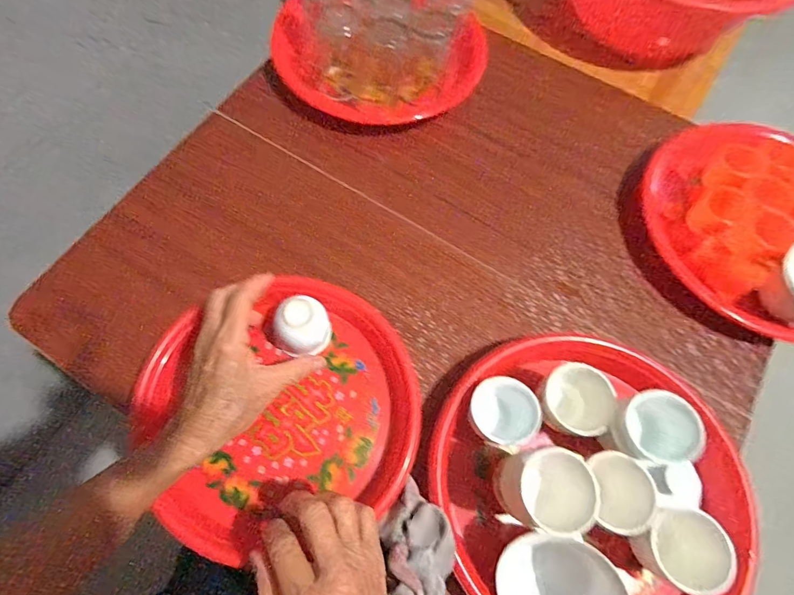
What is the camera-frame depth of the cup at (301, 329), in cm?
37.2
